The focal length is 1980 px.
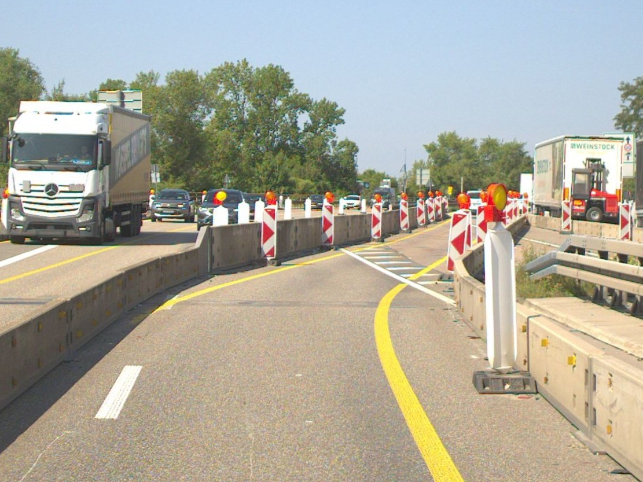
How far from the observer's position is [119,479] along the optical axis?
1019 centimetres

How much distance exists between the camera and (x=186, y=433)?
40.1ft

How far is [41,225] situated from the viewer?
176 feet

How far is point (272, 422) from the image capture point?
510 inches

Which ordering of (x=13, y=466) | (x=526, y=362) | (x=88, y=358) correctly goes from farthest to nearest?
(x=88, y=358), (x=526, y=362), (x=13, y=466)

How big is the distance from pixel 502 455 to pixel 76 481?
8.50 ft

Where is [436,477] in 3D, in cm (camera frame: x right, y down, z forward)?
(60, 123, 1045)

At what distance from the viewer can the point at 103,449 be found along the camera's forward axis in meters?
11.4

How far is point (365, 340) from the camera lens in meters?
19.7

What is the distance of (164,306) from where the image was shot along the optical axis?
81.0 ft

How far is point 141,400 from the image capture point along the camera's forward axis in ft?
46.3

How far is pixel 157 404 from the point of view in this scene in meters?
13.7

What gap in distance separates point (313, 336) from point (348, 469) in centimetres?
934

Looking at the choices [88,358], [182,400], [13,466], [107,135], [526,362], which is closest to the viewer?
[13,466]

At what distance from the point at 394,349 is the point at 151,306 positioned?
6.71 m

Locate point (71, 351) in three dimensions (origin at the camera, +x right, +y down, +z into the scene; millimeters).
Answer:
(-2063, 906, 16379)

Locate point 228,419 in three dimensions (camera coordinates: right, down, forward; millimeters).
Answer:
(-604, 1159, 12974)

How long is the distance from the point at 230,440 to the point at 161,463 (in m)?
1.05

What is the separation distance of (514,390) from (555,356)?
399mm

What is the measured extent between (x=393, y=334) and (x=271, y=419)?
7.57 meters

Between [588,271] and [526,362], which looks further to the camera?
[588,271]

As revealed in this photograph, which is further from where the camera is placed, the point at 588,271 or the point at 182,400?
the point at 588,271
